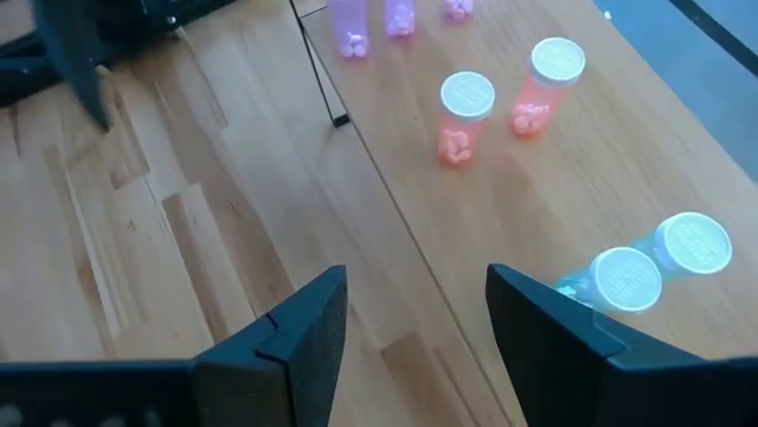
Is the width of the white cap at pixel (x=467, y=93) over 2 inches? (Y/N) -> N
What is the camera-frame offset (left/right, up/down, forward/back) of the bottle at pixel (x=557, y=59) relative to the white cap at pixel (x=467, y=93)? I need it in inches. -> right: 1.8 inches, up: 0.7 inches, forward: 0.0 inches
